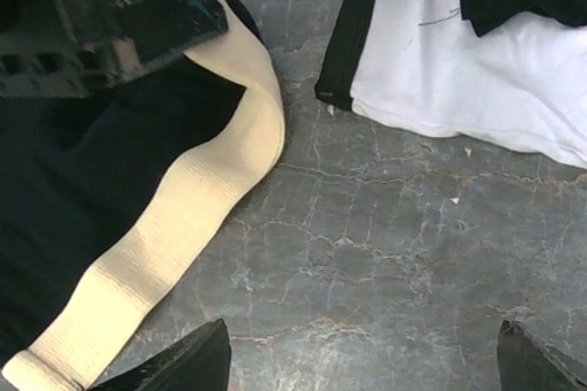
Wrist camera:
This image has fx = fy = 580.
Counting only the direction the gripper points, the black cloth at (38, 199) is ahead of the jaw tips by 12.0 cm.
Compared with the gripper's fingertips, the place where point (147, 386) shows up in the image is lower.
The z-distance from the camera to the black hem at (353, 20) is 29.1 cm.
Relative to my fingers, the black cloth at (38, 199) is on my left.
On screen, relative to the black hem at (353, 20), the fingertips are lower.
